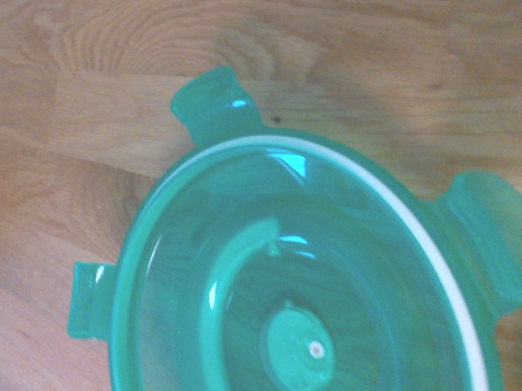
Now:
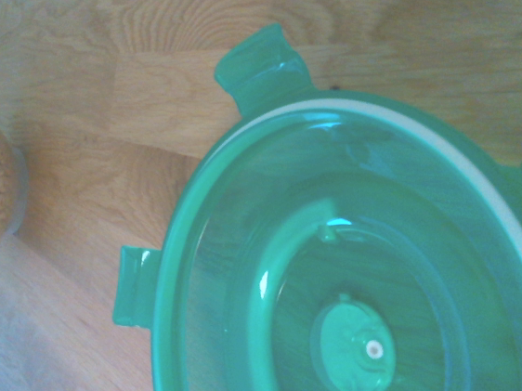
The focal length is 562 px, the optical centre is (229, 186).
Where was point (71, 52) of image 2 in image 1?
[5, 64]
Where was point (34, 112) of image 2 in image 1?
out of view
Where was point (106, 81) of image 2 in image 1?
[45, 96]
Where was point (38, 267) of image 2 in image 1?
out of view
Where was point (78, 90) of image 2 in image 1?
[14, 103]
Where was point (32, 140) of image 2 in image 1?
out of view
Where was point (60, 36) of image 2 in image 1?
out of view
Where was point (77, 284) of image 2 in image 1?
[15, 295]
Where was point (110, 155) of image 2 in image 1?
[50, 169]
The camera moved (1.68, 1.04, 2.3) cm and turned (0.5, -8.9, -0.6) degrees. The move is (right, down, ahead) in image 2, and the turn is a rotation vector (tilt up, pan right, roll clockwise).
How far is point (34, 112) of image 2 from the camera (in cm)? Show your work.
Match in image 1: out of view, so can't triangulate
Depth ≈ 44.0 cm
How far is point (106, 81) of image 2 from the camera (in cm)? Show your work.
Match in image 1: (45, 96)
Lens distortion: small
Corrected for the turn = (45, 96) rotated by (-0.5, 8.9, 0.6) degrees = (139, 103)
Parallax in x = 139 - 106 = 33 px
Pixels from centre = 139 - 229 = -90 px
Depth = (focal length · move right - pixels from centre · move ahead) / parallax = (562 · 1.68 - (-90) · 2.3) / 33 = (944.16 - (-207)) / 33 = 1151.16 / 33 = 34.9 cm
